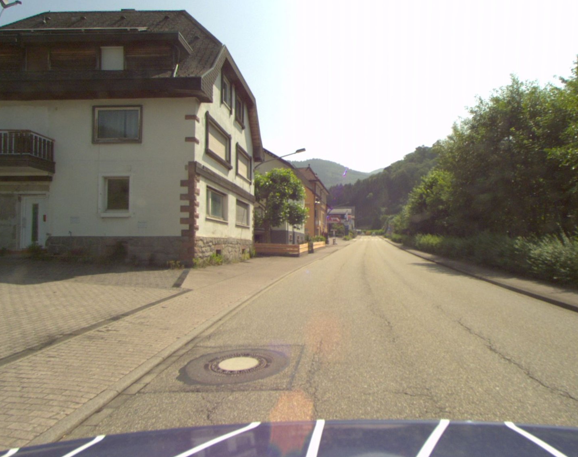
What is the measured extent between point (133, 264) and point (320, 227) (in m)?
39.6

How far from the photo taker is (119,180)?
47.4 feet

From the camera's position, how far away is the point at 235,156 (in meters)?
19.5

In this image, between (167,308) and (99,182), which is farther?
(99,182)

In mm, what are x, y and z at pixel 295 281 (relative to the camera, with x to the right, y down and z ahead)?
(326, 1955, 13415)

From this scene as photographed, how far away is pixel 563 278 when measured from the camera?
30.8ft

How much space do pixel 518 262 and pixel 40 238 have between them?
58.5 feet

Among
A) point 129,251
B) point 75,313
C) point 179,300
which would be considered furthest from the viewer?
point 129,251

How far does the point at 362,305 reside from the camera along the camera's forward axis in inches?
350

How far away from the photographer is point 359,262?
22.7 m

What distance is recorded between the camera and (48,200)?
1473 cm

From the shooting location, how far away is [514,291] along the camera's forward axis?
34.2 feet

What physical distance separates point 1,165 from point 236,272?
28.9ft

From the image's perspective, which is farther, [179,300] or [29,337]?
[179,300]

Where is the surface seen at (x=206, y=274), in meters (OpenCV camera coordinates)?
(-2.87, 1.67, 13.52)

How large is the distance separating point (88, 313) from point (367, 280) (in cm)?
927

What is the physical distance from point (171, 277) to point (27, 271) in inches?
163

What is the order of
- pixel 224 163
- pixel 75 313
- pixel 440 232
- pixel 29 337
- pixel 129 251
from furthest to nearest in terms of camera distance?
pixel 440 232, pixel 224 163, pixel 129 251, pixel 75 313, pixel 29 337

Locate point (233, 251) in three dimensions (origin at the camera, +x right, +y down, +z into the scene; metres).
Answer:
(-2.67, 1.16, 19.01)

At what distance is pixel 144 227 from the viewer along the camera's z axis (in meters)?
14.2

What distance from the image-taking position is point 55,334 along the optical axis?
607cm

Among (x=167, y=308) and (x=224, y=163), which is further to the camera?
(x=224, y=163)

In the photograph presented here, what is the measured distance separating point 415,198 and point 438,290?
35677 millimetres
